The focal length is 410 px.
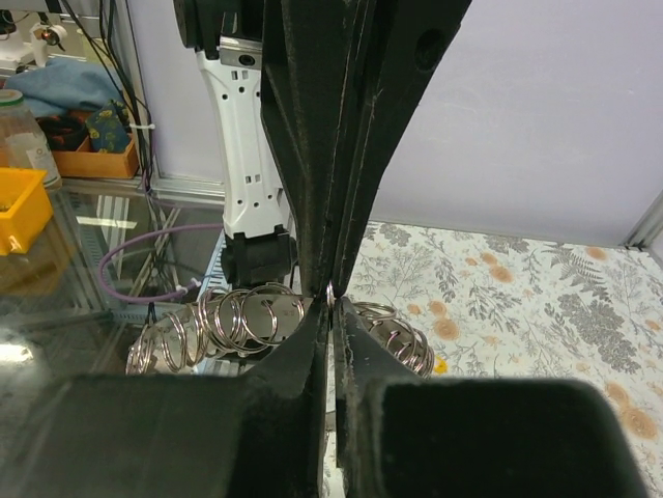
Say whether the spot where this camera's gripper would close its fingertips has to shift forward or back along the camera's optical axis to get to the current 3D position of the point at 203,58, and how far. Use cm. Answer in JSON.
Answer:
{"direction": "forward", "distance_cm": 22.9}

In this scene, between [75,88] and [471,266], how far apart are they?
87.1cm

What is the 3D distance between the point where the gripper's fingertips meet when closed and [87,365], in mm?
465

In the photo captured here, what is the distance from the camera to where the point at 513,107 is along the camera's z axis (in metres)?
0.695

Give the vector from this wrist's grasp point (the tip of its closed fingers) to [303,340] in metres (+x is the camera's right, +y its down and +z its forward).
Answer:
(-0.007, 0.003, -0.050)

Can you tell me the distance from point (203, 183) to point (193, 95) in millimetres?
169

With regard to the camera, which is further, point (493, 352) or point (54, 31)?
point (54, 31)

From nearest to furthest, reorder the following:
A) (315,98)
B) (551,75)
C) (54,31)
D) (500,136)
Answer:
(315,98) < (551,75) < (500,136) < (54,31)

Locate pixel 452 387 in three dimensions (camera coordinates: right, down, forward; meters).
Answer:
(0.010, 0.011, 0.034)

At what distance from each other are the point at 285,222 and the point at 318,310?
1.213 feet

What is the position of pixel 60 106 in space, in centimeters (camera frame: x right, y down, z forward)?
(-55.9, -30.0, 81.6)

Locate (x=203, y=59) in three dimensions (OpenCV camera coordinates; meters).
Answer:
(-0.124, -0.183, 0.379)

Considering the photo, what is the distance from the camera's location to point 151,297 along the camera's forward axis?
0.554 m

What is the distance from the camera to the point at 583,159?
0.757 metres

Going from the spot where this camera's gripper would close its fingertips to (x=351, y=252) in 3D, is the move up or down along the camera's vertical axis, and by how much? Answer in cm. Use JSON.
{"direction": "up", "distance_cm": 1.9}

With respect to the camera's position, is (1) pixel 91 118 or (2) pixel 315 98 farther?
(1) pixel 91 118

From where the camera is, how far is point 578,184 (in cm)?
79.3

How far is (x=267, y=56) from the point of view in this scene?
0.436ft

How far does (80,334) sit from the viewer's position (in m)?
0.516

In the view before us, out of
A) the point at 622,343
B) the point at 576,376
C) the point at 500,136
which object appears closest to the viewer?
the point at 576,376

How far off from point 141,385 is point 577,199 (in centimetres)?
94.2

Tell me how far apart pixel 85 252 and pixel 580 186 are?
89.9cm

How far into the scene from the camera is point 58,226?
2.162 feet

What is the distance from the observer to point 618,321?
654 millimetres

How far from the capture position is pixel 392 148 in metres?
0.116

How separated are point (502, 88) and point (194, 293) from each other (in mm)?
596

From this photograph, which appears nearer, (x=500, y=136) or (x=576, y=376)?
(x=576, y=376)
